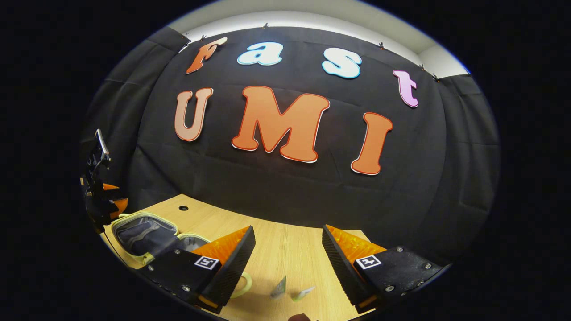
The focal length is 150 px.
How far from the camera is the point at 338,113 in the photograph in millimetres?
541

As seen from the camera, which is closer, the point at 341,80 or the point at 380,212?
the point at 341,80

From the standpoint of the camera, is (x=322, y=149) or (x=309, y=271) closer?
(x=309, y=271)

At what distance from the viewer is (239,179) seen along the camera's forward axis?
2.091ft

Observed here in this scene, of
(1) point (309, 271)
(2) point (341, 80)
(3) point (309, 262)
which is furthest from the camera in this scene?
(2) point (341, 80)

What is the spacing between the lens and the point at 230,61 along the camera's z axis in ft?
1.751

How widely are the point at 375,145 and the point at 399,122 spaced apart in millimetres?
213

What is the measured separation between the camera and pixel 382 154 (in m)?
0.554

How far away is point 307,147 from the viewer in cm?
57.9

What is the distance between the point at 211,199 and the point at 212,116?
483 millimetres

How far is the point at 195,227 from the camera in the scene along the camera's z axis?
1.519 ft

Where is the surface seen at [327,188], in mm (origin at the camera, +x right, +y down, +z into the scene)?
(179, 123, 609)

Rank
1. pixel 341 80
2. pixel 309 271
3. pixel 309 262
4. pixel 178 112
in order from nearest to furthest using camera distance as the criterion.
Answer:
pixel 309 271
pixel 309 262
pixel 341 80
pixel 178 112

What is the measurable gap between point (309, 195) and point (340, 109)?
0.445 m

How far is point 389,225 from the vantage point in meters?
0.619

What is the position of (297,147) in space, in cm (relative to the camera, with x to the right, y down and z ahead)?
(4.4, -7.8, 58.2)

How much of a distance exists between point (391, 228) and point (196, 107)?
4.434 feet

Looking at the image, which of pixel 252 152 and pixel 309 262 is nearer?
pixel 309 262

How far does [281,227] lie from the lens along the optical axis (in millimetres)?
648

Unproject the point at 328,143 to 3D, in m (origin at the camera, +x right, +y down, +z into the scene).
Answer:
(0.172, -0.098, 0.568)

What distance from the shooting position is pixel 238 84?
1.817ft

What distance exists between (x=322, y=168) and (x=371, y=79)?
1.852 feet

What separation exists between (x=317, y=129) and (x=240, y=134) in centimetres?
33.0
